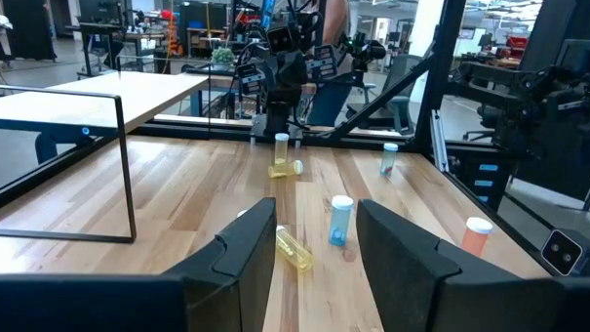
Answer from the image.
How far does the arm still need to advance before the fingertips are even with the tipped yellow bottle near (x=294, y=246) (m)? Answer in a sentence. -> Looking down the gripper's axis, the fingertips are behind the tipped yellow bottle near (x=294, y=246) by 0.230 m.
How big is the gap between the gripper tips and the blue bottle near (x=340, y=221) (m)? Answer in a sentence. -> From the fingertips, the distance to the blue bottle near (x=340, y=221) comes to 0.293 m.
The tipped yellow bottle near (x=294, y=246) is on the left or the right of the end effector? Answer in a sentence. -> To reach the tipped yellow bottle near (x=294, y=246), the hand has to go left.
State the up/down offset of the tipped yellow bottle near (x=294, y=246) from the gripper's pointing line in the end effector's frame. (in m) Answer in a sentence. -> The vertical component of the tipped yellow bottle near (x=294, y=246)'s offset from the gripper axis, in the wrist image, is 0.177 m down.
